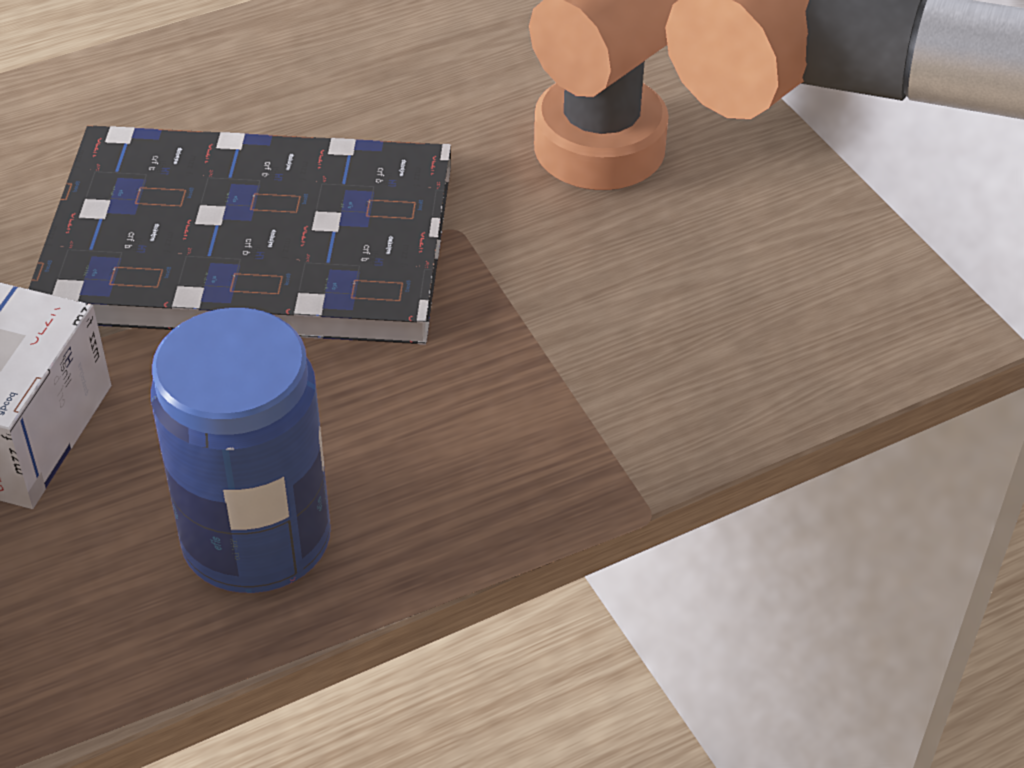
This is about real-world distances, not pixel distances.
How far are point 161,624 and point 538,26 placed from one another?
43.3 cm

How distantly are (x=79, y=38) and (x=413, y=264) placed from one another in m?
1.646

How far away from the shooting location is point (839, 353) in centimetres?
105.9

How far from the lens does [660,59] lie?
124.9 cm

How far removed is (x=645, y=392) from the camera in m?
1.036

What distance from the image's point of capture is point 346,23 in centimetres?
127.4

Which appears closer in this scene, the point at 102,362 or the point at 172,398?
the point at 172,398

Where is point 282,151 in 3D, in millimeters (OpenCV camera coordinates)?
(-147, -149, 1148)

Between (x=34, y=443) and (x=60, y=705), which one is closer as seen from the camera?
(x=60, y=705)

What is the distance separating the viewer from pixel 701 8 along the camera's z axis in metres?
0.822

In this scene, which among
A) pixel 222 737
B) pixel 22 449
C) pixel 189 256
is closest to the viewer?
pixel 22 449

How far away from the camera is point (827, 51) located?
0.819 meters

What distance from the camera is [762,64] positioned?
2.673 ft

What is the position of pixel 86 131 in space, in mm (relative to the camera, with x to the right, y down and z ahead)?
(-276, -164, 1159)

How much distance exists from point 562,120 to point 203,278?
0.834 ft

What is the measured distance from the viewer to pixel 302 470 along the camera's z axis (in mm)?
882

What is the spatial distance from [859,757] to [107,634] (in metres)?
0.762
